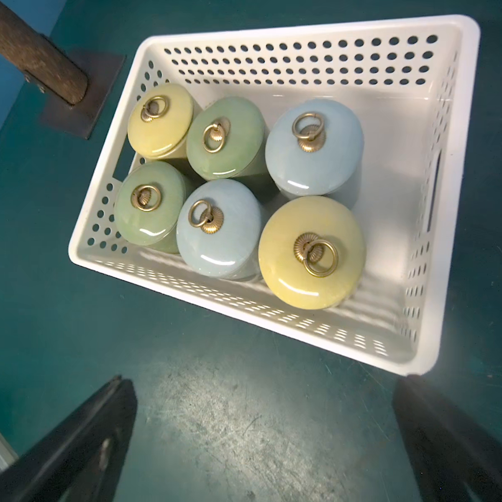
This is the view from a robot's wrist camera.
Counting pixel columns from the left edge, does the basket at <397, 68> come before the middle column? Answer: No
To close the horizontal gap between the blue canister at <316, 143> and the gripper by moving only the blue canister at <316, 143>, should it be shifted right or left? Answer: Left
